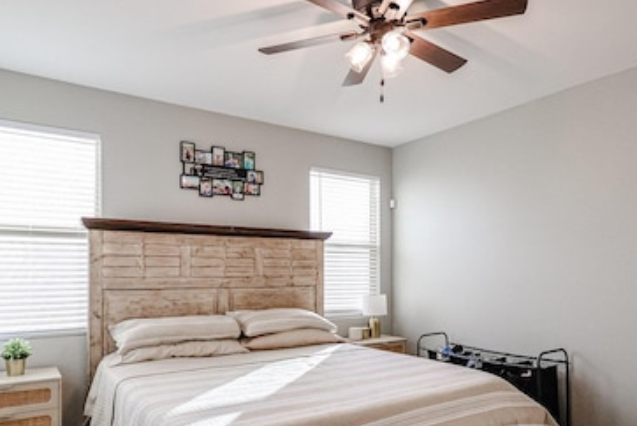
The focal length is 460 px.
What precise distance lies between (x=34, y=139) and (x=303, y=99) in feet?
6.62

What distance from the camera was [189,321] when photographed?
3.22 m

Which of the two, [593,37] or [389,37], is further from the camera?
[593,37]

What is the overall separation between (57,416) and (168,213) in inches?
67.2

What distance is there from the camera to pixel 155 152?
3.83 m

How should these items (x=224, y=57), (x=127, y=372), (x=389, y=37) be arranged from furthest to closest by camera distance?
(x=224, y=57) → (x=127, y=372) → (x=389, y=37)

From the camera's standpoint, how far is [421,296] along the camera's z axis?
473 cm

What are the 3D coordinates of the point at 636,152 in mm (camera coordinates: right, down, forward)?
(2189, -394, 3231)

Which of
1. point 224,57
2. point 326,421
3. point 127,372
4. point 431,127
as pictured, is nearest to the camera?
point 326,421

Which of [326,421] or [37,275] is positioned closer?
[326,421]

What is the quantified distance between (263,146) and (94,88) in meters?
1.44

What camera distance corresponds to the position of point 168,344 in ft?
9.98

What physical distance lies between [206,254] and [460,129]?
8.71ft

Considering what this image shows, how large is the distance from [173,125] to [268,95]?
33.5 inches

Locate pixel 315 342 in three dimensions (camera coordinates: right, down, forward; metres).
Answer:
(-0.02, 1.08, 3.64)

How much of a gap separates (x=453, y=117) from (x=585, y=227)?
1.52 meters

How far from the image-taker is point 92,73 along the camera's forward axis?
3397 millimetres

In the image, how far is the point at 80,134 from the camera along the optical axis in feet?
11.7

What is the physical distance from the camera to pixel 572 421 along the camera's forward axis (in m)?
3.31

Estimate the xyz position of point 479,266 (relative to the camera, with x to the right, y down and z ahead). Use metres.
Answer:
(1.48, 0.52, 4.16)

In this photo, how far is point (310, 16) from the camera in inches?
105

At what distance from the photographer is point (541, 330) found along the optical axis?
3606mm
